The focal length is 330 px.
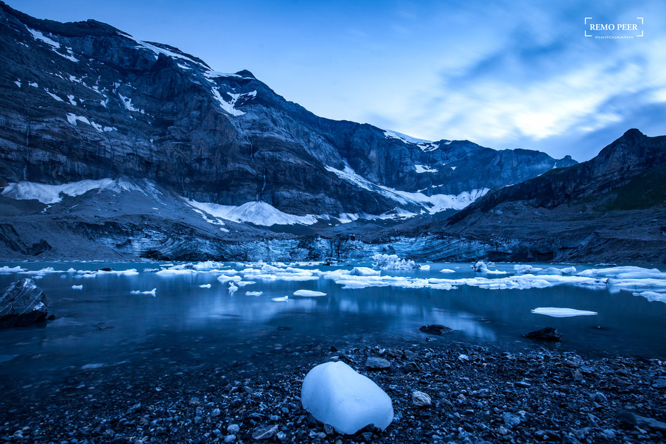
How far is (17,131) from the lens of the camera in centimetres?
7838

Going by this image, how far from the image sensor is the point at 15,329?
9586 millimetres

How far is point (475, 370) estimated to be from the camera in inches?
246

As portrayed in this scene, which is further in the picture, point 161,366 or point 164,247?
point 164,247

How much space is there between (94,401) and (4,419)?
3.11 feet

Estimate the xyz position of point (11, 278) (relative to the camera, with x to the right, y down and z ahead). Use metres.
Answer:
(-22.25, 3.88, 22.98)

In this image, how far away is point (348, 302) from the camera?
52.0ft

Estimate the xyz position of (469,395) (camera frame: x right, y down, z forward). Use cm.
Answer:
(207, 263, 504)

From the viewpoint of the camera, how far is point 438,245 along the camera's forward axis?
5631cm

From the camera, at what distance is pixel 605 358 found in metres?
6.96

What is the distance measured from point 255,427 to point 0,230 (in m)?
59.0

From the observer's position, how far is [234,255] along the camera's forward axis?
192 feet

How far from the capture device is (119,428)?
13.4ft

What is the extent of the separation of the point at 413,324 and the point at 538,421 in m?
6.90

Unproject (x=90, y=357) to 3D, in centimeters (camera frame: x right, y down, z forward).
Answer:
(-524, 292, 717)

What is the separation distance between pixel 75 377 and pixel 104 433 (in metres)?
2.82

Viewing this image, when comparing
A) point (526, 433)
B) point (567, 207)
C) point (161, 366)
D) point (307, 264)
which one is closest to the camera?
point (526, 433)

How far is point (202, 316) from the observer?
487 inches

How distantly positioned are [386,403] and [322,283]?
70.0 feet

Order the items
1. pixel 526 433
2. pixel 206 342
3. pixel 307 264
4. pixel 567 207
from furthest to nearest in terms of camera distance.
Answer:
1. pixel 567 207
2. pixel 307 264
3. pixel 206 342
4. pixel 526 433

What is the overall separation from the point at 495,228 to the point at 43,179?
103480 millimetres

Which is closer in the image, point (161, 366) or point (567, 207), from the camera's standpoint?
point (161, 366)

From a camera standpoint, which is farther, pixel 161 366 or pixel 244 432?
pixel 161 366
